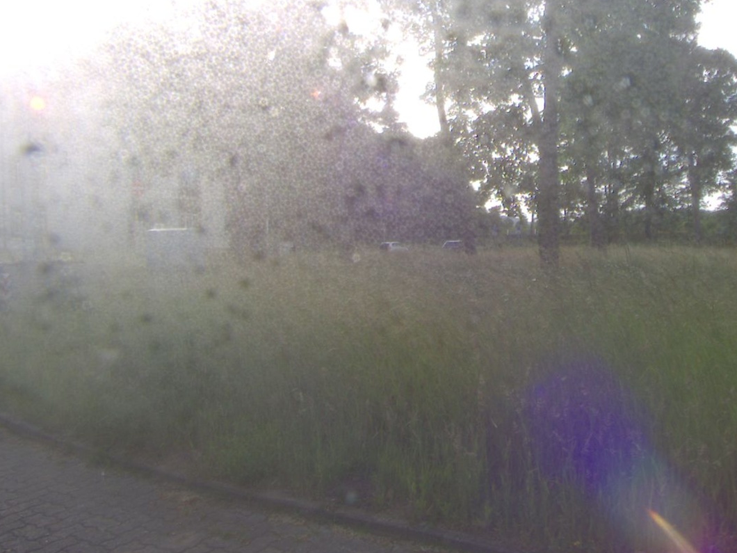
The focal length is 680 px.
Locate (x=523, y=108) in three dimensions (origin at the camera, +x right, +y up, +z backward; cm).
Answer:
(468, 486, -1993)

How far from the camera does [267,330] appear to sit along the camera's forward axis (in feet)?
16.3

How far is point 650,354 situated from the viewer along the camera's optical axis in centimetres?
377

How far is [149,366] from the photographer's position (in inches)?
220

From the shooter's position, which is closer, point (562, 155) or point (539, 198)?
point (539, 198)

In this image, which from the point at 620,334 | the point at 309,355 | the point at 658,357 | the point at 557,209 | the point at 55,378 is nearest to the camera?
the point at 620,334

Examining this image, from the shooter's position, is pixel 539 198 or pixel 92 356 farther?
pixel 539 198

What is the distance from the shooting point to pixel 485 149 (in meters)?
18.6

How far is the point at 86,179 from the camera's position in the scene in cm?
4822

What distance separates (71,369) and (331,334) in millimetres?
2513

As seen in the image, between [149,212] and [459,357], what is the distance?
164ft

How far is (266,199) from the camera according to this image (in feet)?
88.7

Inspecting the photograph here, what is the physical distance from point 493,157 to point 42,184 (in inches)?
1651

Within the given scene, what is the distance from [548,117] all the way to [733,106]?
2988cm

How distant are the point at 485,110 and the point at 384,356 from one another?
1568 cm

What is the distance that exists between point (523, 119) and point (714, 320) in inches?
612

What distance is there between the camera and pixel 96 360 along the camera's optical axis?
19.4ft

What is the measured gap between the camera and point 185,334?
549cm

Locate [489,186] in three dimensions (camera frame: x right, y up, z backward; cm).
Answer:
(347, 249, -1915)

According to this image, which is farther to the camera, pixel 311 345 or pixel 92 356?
pixel 92 356

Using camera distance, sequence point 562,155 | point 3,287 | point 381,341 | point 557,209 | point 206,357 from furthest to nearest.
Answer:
1. point 562,155
2. point 557,209
3. point 3,287
4. point 206,357
5. point 381,341

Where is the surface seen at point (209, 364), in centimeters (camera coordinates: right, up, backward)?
(-119, -64, -545)

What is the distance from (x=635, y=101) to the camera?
1669 centimetres
